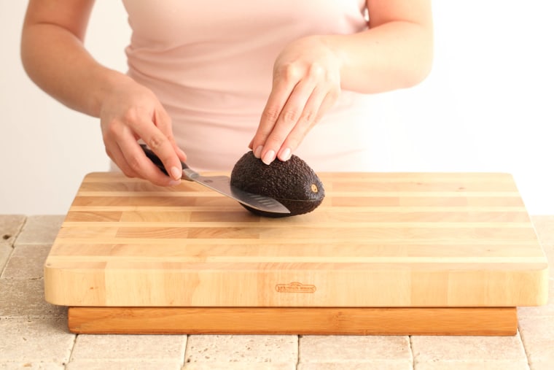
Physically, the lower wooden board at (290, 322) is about 1.4 feet in length.
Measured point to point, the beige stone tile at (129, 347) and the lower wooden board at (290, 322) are 0.5 feet apart.
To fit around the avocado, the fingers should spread 0.2 feet.
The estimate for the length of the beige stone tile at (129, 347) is 0.3 feet.
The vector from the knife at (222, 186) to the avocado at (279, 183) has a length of 0.2 feet.
